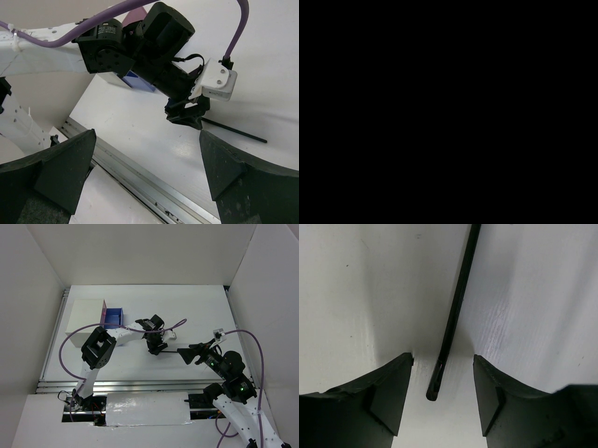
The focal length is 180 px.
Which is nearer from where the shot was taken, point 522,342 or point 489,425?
point 489,425

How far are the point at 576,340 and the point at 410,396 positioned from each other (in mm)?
159

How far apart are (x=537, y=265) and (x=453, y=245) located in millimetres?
65

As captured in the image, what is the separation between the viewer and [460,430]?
190 mm

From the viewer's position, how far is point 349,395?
63 millimetres

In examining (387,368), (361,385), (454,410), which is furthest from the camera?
(454,410)

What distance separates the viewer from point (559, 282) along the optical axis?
0.463 feet

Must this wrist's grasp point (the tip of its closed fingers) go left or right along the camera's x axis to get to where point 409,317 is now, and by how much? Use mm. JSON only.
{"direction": "left", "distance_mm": 23}

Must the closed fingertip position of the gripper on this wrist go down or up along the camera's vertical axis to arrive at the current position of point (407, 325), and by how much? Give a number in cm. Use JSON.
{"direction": "up", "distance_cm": 2.6}

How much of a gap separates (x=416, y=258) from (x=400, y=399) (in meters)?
0.095

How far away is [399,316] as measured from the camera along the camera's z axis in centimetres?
13.8

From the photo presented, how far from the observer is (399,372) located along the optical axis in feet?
0.386

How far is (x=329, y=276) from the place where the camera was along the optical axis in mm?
122

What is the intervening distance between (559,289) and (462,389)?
11.7cm

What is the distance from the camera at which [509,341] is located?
0.156 metres

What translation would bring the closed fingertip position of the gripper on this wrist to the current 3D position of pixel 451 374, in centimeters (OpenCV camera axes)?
(0.9, 1.6, 1.3)

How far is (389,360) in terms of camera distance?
0.495 feet

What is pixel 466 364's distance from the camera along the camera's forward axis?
0.525ft

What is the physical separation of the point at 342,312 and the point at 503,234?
0.412 ft

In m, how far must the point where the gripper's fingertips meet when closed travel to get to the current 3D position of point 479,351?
0.034

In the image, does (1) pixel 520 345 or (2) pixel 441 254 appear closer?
(2) pixel 441 254

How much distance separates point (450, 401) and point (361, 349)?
0.092m

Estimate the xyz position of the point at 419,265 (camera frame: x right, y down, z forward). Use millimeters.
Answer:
(-20, -49, 126)

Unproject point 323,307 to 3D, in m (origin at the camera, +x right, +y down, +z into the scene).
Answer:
(-0.089, -0.022, 0.129)

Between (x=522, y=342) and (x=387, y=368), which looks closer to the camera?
(x=387, y=368)

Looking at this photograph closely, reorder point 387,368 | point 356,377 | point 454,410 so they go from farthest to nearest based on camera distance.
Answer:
point 454,410 → point 356,377 → point 387,368

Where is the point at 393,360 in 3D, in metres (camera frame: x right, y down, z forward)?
(-0.036, 0.015, 0.123)
